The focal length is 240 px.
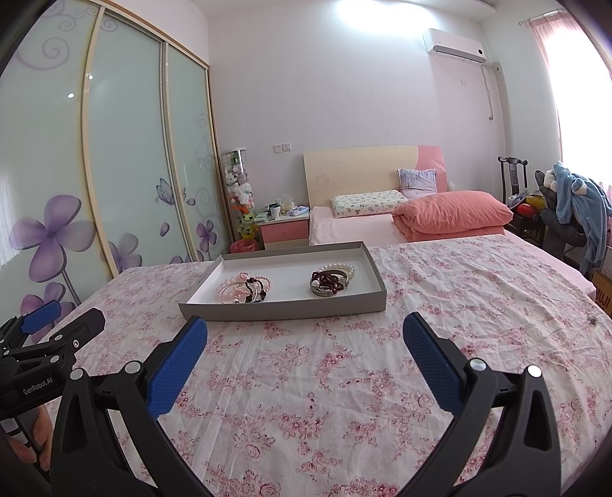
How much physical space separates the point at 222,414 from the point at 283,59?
2.67 metres

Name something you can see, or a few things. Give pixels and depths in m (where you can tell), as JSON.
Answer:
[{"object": "shallow grey cardboard tray", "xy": [283, 308], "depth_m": 0.319}, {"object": "pearl bracelet", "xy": [340, 266]}, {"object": "metal bangle", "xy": [323, 293]}]

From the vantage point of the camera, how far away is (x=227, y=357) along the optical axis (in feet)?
0.88

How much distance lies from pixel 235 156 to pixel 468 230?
2.02 m

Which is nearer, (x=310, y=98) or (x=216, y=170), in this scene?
(x=310, y=98)

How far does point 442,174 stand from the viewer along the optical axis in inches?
81.27

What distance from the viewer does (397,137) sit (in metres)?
2.08

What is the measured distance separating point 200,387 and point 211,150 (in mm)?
2327

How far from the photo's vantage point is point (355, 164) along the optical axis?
214.8 centimetres

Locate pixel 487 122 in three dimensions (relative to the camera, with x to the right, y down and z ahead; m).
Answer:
(2.190, -1.517, 1.888)

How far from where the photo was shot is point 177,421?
0.17 m

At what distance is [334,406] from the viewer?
188 mm

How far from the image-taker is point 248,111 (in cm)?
205.2

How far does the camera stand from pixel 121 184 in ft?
3.15

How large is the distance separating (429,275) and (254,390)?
0.34 m

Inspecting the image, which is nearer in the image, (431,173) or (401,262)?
(401,262)

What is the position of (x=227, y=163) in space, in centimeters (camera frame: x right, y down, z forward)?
(-75.8, -82.9, 210.6)
